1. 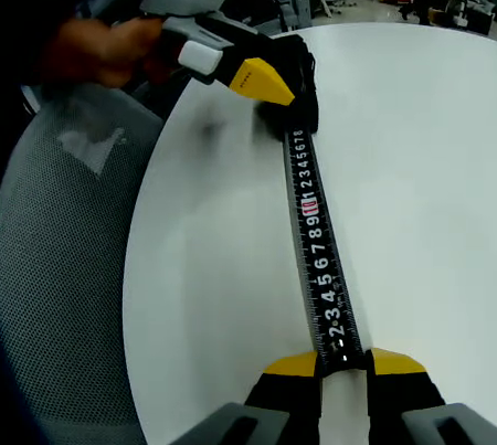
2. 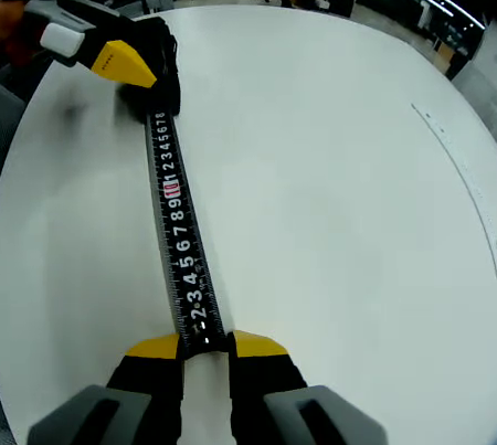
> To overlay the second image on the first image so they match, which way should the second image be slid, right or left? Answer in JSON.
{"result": "right"}
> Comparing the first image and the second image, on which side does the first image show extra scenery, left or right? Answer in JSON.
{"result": "left"}
